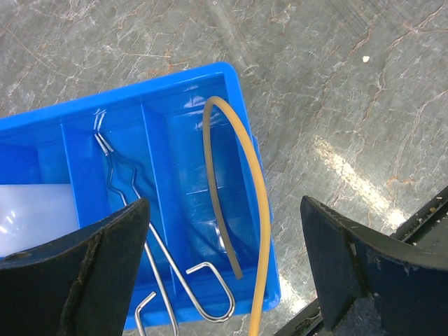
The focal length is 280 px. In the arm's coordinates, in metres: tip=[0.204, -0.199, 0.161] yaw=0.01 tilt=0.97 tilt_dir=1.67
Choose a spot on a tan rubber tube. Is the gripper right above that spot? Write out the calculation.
Tan rubber tube: at (213, 101)
Spot straight below the gripper: (246, 198)
Offset right in the picture ≈ -0.020 m
Offset up in the picture ≈ 0.082 m
Picture right, in the arm's axes = (cos(yaw), sin(yaw)) = (cos(0.01), sin(0.01)) = (1.000, 0.010)
Picture up, in the arm's axes = (-sin(yaw), cos(yaw)) = (-0.010, 1.000)
Move = offset right × picture right + offset up × picture up = -0.020 × (1.000, 0.010) + 0.082 × (-0.010, 1.000) = (-0.021, 0.082) m
Target = tip + move = (0.204, -0.199) + (-0.021, 0.082) = (0.183, -0.117) m
Distance to move = √((-0.021)² + 0.082²) = 0.085 m
Lined up (within 0.02 m)? 0.085 ≥ 0.02, so no
